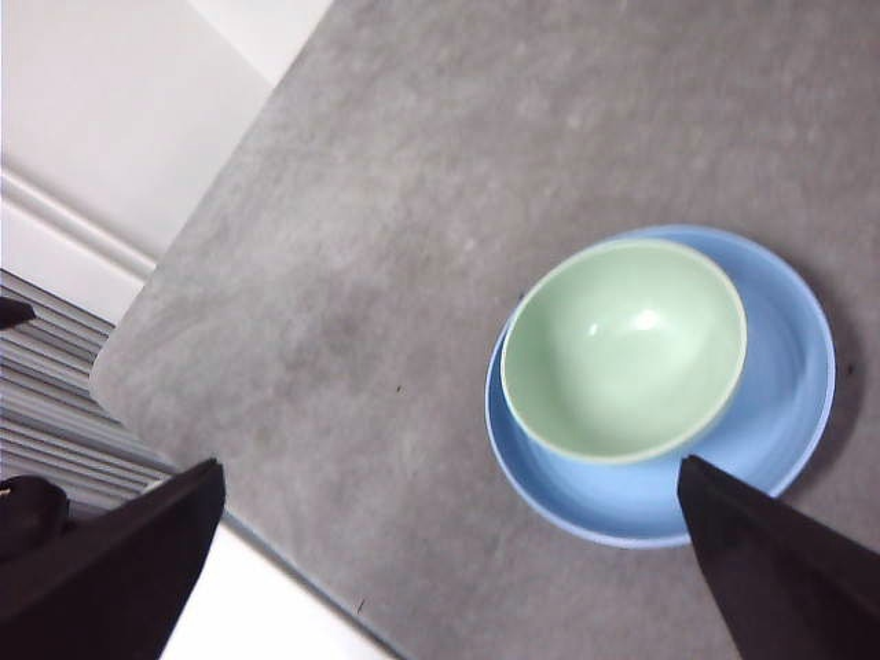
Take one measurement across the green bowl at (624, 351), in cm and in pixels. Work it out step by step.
True size ≈ 13.5 cm
Opposite edges: (503, 351), (745, 351)
Apparent size = 745 − 503 = 242 px
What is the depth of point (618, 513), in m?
0.350
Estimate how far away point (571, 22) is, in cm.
58.6
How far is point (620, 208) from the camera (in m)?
0.455
